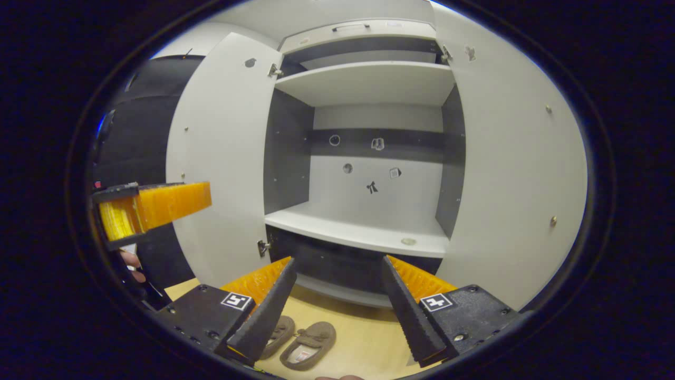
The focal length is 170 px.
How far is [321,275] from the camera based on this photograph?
46.2cm

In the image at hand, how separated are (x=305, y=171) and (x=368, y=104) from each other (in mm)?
375

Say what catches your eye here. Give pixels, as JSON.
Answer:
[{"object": "light wood-grain floor", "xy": [364, 343]}]

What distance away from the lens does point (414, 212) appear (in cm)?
54.2

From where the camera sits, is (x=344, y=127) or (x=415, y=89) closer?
(x=415, y=89)

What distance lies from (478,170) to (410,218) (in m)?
0.377

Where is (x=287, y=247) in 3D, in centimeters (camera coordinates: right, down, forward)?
(-18.5, 21.4, 55.3)

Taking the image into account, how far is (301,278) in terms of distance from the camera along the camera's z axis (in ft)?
1.428

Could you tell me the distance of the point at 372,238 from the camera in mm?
349

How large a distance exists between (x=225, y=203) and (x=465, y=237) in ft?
1.549

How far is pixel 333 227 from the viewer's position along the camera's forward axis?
404mm

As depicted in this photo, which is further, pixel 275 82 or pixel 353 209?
pixel 353 209

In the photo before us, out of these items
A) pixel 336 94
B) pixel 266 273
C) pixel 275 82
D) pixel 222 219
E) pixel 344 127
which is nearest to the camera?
pixel 266 273

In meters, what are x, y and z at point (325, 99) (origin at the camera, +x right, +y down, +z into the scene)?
(-0.053, -0.379, 0.508)

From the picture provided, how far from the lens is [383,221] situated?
58.7 centimetres

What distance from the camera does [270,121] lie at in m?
0.409

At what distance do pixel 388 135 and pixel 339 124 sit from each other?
0.194 m

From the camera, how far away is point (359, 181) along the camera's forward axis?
60.2cm
